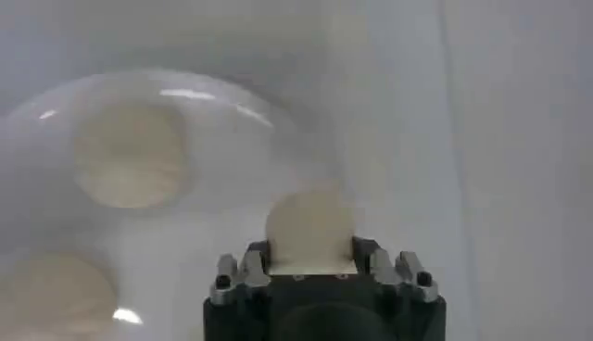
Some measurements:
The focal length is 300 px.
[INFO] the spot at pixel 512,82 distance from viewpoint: 15.6 inches
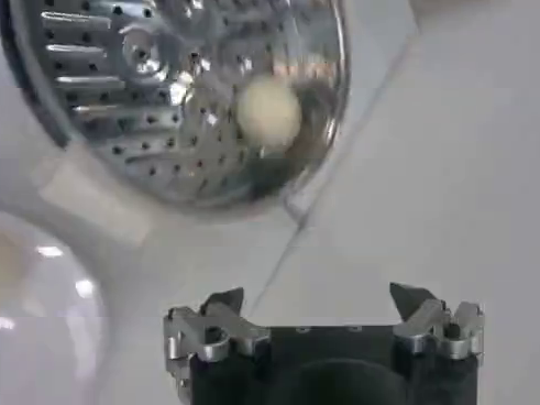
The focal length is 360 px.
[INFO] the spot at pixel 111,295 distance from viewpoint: 18.5 inches
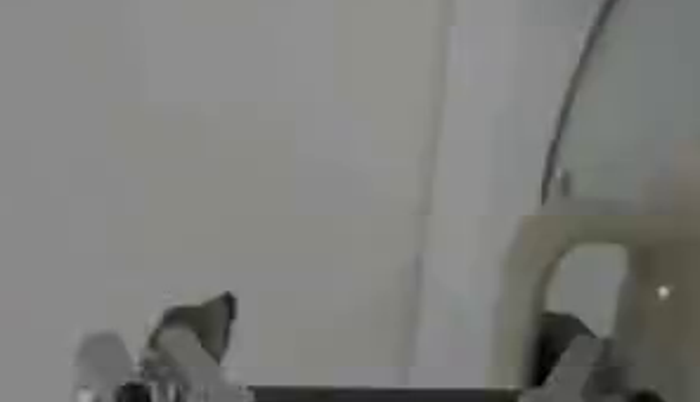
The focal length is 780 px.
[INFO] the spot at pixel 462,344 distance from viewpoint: 18.6 inches
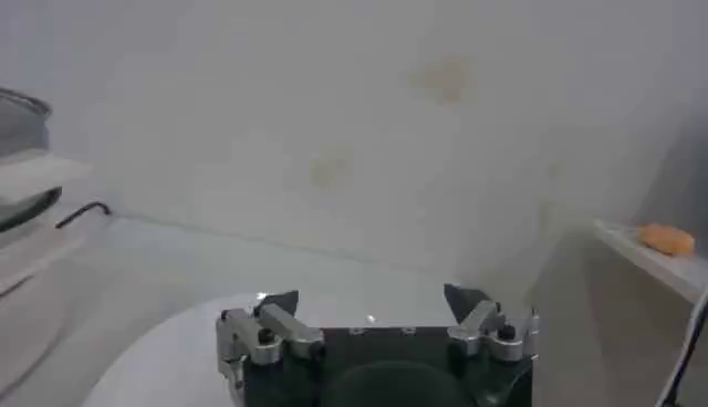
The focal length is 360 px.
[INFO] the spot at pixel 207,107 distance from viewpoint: 21.6 inches
